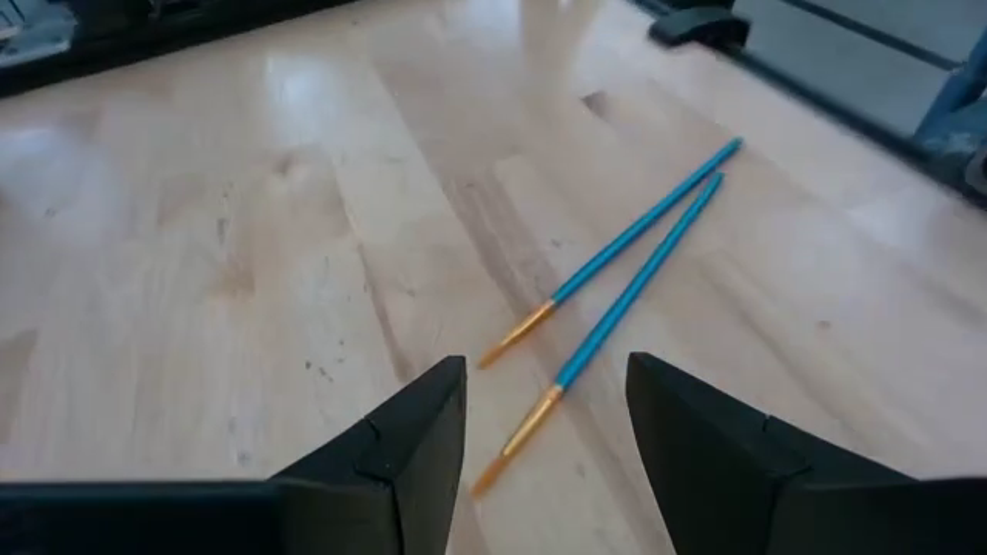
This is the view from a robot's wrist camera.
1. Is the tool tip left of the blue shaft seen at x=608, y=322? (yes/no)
yes
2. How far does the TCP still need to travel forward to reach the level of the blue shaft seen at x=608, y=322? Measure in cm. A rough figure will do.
7
